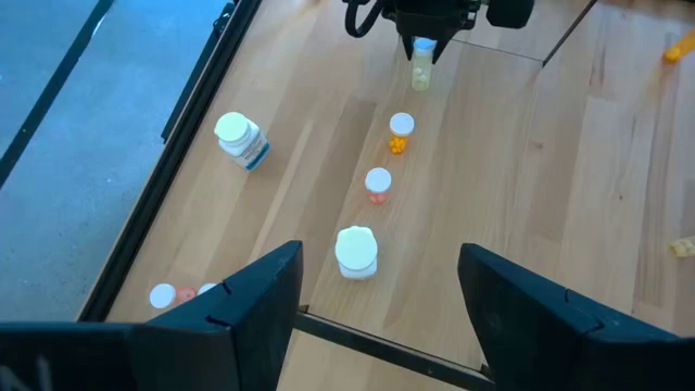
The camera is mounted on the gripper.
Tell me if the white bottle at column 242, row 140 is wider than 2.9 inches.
Nope.

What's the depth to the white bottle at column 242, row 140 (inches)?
Approximately 16.9 inches.

